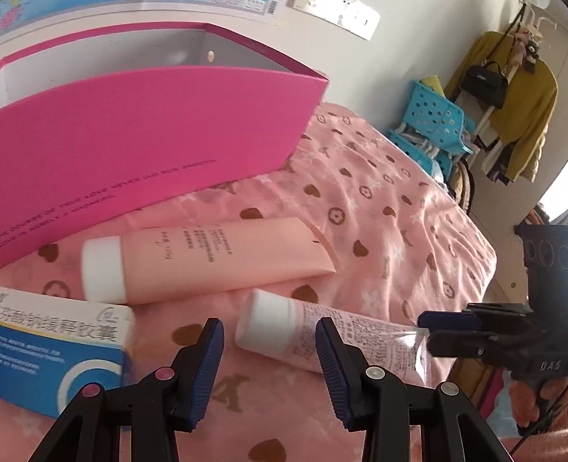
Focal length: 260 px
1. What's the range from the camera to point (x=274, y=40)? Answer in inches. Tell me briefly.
The depth is 15.3 in.
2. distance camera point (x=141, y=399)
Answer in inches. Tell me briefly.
Depth: 2.2 in.
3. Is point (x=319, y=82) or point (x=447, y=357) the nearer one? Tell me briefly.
Point (x=447, y=357).
